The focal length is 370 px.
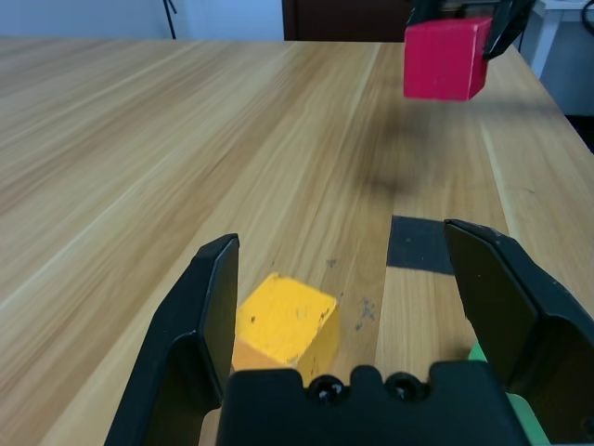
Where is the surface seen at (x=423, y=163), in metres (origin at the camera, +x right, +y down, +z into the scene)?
(0.110, -0.053, 0.329)

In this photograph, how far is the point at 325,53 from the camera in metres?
0.607

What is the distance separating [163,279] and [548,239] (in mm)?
254

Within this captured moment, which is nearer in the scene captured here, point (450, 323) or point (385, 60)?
point (450, 323)

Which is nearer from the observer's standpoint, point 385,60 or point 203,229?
point 203,229

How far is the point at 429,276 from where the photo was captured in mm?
224

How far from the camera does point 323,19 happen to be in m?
1.579

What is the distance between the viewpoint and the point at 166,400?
0.067 meters

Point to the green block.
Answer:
(526, 417)

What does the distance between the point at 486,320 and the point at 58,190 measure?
333 millimetres

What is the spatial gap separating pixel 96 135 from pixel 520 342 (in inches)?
16.91

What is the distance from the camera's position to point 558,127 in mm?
371

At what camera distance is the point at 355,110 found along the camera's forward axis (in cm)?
42.4

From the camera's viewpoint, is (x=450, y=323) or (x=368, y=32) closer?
(x=450, y=323)

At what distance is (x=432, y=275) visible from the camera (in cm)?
22.5

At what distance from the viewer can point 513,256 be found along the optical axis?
0.296 feet

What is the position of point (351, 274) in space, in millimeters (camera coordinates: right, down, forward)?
(31, 32, 227)

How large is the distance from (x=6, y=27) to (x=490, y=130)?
4.597 feet
